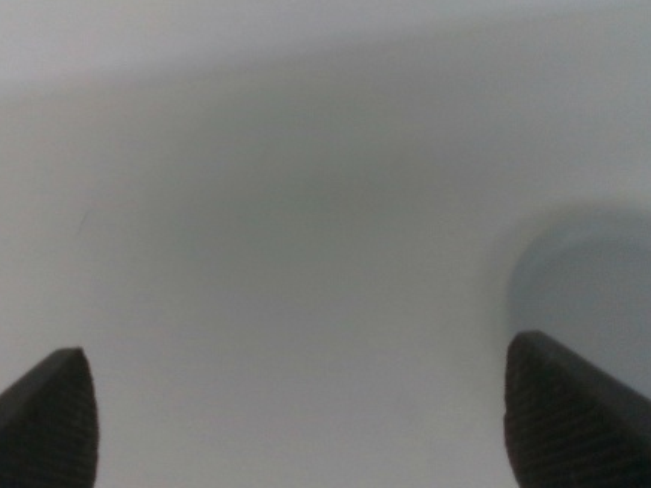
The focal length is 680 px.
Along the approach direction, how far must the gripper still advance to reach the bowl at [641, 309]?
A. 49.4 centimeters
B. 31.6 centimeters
B.
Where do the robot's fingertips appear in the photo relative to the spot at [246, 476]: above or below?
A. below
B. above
B.
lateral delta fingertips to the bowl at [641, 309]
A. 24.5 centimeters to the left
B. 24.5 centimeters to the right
B.
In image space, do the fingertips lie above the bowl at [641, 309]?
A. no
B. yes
A.
